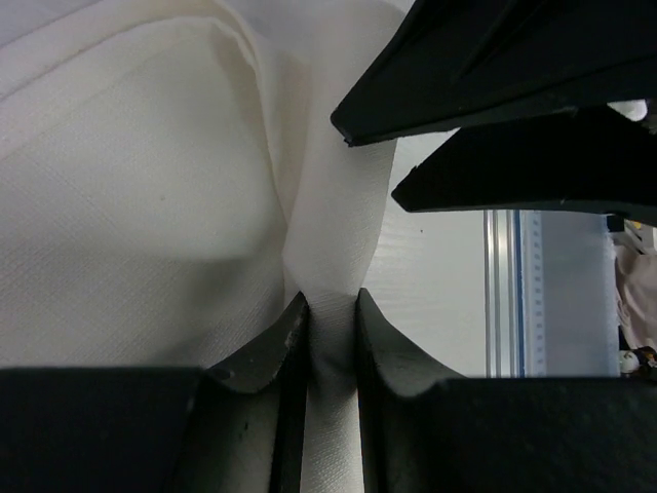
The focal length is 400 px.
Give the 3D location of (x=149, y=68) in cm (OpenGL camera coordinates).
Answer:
(-5.5, 5.4, -11.9)

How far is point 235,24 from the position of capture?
0.470 feet

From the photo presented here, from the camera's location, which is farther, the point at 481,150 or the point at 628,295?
the point at 628,295

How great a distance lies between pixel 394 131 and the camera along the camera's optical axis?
107mm

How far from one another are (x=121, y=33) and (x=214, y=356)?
0.100 metres

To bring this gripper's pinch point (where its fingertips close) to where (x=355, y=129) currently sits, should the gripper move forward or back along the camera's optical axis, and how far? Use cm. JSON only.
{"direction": "back", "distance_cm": 3.6}

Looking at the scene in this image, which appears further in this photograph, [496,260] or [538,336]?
[538,336]

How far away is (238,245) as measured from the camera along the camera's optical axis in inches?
5.49

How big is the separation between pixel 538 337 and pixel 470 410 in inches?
15.37

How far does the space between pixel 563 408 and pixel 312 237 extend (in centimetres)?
11.7

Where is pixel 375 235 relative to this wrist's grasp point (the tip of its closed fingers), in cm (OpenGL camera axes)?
(1.7, 2.3, -0.2)

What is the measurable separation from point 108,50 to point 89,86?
13 millimetres

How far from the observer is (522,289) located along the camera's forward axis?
346 mm

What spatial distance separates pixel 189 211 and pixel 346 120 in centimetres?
5.6

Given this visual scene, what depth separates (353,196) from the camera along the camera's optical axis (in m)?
0.143

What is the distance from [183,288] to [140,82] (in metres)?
0.062

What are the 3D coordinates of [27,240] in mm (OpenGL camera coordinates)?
(-73, 2, -95)

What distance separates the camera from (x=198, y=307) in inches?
5.01

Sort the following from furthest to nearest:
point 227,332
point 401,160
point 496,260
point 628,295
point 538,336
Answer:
point 628,295 → point 538,336 → point 496,260 → point 401,160 → point 227,332

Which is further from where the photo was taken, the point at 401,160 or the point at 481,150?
the point at 401,160

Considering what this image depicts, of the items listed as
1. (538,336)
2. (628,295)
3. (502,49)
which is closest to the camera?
(502,49)

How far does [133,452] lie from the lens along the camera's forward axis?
31 mm

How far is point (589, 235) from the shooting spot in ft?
1.907

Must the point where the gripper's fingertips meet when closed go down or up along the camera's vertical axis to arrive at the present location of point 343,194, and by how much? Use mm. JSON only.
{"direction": "up", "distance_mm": 38}

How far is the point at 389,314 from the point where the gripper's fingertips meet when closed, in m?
0.065

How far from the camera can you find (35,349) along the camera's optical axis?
0.311ft

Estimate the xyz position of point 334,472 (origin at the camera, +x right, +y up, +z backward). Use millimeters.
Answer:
(0, -86, -153)
